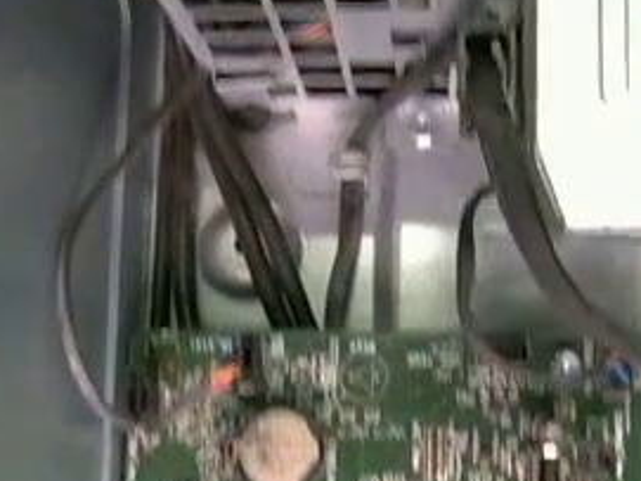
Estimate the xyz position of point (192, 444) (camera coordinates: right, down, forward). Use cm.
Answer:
(-3.2, 5.1, 23.5)

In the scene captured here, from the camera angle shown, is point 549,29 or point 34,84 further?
point 34,84

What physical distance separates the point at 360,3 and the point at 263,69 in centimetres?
4.4

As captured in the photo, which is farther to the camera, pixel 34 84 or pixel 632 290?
pixel 632 290

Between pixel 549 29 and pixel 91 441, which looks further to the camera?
pixel 91 441

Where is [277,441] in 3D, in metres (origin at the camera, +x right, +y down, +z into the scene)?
(-0.010, 0.049, 0.227)

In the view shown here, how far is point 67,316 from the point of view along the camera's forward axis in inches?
7.93

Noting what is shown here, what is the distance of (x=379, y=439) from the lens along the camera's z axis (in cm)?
22.9

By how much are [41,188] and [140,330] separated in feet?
0.202

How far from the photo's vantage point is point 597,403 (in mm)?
225

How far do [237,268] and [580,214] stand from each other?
0.124m

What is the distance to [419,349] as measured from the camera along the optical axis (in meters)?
0.233

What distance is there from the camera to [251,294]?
0.257 m

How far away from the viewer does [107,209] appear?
23.1 cm

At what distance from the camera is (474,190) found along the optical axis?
25.3cm

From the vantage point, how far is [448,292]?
0.249m

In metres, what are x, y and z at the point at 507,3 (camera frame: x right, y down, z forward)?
(0.037, -0.046, 0.188)

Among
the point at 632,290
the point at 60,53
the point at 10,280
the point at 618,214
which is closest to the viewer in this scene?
the point at 618,214

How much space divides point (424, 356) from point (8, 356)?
9.9 centimetres

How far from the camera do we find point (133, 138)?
0.244m

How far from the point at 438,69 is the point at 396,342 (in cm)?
6.7

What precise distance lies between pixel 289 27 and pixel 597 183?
0.087m

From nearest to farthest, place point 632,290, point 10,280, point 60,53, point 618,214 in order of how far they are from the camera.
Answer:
point 618,214
point 10,280
point 60,53
point 632,290
